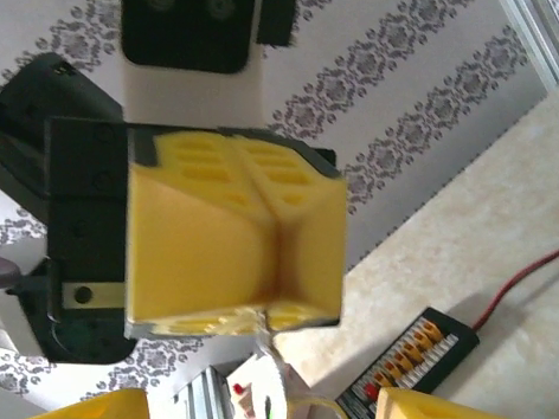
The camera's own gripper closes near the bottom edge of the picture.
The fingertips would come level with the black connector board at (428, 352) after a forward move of 28.1 cm.
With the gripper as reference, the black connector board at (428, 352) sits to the right.
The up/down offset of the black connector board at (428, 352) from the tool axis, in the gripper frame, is 22.0 cm down.
